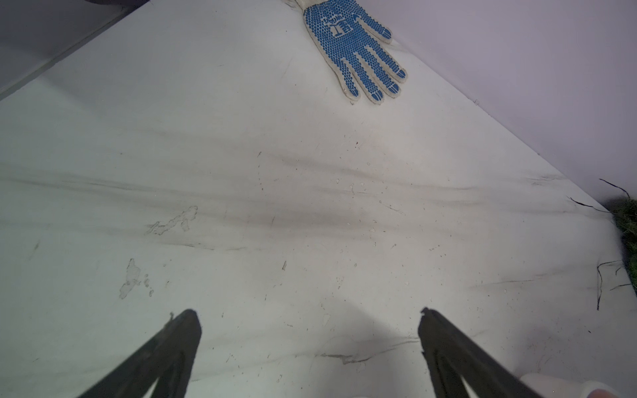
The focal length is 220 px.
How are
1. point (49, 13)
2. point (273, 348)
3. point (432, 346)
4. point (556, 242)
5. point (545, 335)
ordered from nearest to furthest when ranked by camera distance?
point (432, 346)
point (273, 348)
point (49, 13)
point (545, 335)
point (556, 242)

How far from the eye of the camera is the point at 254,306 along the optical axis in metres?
0.211

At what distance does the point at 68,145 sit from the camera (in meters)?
0.202

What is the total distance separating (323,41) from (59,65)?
0.979ft

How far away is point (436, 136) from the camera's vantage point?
352mm

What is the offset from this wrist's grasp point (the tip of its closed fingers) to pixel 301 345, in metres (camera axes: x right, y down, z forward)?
(-0.011, 0.083, 0.118)

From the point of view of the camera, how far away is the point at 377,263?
0.261 m

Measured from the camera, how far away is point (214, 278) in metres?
0.207

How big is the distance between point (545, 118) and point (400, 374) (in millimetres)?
480

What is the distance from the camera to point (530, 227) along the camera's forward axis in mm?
358

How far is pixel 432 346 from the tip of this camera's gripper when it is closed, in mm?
49

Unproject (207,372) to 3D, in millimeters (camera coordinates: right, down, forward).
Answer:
(-88, 138, 186)

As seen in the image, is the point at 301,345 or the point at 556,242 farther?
the point at 556,242

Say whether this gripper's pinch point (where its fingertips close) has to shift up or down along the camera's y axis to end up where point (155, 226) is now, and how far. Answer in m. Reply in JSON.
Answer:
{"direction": "up", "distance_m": 0.024}

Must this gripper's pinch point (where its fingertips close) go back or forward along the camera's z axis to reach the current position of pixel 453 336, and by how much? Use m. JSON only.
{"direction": "back", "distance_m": 0.017}

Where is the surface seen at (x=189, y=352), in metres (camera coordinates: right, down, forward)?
(-0.048, 0.057, 0.087)

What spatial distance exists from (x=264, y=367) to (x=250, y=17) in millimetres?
389

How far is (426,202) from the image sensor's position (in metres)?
0.309

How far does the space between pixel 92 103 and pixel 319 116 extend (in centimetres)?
23.7

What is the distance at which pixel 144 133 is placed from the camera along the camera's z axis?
0.734 feet

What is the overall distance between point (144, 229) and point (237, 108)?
0.151 metres

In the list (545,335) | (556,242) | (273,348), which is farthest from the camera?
(556,242)

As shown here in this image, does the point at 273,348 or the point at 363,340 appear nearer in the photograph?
the point at 273,348

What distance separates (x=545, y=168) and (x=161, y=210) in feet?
2.020

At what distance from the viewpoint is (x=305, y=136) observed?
27.9 cm

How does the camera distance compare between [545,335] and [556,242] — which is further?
[556,242]

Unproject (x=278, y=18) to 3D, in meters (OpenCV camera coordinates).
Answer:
(-0.050, -0.239, 0.320)
